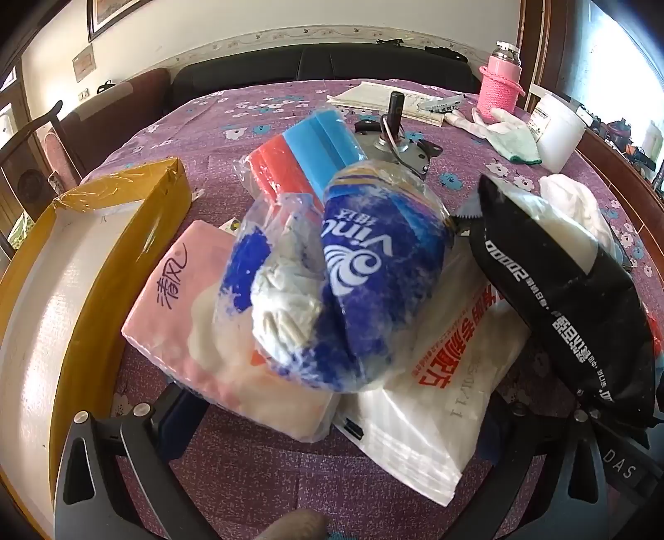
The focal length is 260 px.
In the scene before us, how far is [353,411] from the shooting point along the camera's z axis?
0.073m

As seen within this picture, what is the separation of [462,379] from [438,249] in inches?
1.55

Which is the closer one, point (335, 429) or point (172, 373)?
point (172, 373)

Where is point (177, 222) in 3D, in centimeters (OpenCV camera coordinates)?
(-11.3, -4.2, 16.1)

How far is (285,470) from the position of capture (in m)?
0.083

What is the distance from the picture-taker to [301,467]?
0.275 feet

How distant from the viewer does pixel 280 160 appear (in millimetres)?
108

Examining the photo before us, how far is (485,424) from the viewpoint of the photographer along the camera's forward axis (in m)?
0.064

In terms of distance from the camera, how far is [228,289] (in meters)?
0.071

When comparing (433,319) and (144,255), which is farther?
(144,255)

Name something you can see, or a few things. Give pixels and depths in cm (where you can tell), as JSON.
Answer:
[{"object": "blue Vinda tissue roll", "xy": [374, 283], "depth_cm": 5.5}, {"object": "yellow box", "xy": [75, 266]}, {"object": "white bag", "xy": [436, 395], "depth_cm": 6.3}, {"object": "pink tissue pack", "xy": [195, 316], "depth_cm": 7.3}, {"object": "black packet", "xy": [573, 299]}]

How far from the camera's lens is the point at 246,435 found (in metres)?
0.091

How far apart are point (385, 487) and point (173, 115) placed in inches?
25.81

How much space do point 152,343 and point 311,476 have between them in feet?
0.259

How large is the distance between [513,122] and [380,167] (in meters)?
0.345

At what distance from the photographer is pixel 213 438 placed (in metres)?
0.089

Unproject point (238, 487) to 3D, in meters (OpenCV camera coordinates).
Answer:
(-0.039, 0.088, 0.076)
